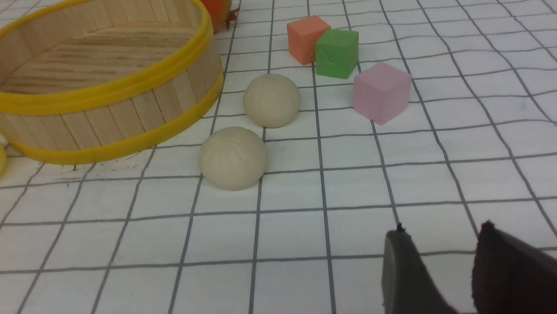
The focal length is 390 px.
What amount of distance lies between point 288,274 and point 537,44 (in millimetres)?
347

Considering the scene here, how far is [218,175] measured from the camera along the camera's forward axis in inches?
11.43

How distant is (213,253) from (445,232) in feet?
0.490

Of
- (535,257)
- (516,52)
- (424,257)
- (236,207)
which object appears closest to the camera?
(535,257)

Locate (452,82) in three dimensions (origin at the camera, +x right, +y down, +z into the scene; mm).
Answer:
(153, -76, 367)

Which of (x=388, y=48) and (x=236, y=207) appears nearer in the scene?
(x=236, y=207)

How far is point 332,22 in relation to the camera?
48.2 cm

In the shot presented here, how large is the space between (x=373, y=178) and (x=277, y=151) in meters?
0.079

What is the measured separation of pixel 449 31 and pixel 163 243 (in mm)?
365

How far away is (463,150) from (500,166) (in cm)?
2.8

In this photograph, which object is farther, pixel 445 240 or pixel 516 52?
pixel 516 52

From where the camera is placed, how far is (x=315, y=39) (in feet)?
1.311

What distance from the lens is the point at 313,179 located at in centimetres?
28.9

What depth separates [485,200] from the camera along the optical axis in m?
0.268

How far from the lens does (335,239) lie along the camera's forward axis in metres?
0.252

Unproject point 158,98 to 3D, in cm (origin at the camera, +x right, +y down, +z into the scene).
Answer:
(-10.6, -5.5, 32.8)

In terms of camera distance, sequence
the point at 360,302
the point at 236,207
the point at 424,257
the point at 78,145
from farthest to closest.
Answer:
the point at 78,145 > the point at 236,207 > the point at 424,257 > the point at 360,302

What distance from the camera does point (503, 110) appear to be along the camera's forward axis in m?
0.328

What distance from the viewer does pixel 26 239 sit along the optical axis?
0.297 meters

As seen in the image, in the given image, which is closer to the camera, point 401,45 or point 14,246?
point 14,246

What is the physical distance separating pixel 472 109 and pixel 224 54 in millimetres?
267

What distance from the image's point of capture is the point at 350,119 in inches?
13.31

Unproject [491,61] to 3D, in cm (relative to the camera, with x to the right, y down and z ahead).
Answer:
(19.8, -9.9, 38.4)
